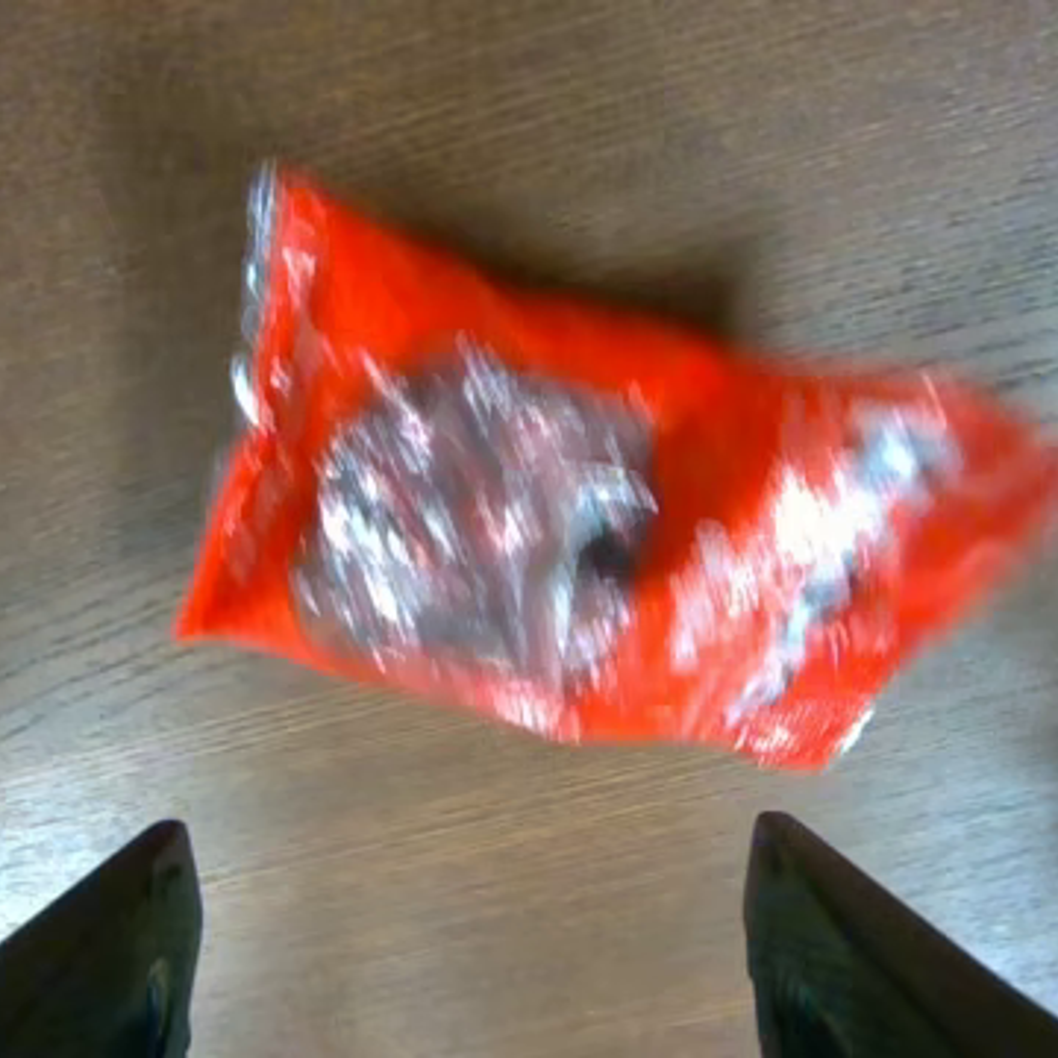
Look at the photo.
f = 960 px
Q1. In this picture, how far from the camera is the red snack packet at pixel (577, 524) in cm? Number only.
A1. 19.8

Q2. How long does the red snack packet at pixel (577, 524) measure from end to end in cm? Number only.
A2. 15.5

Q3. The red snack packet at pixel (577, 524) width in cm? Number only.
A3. 9.5

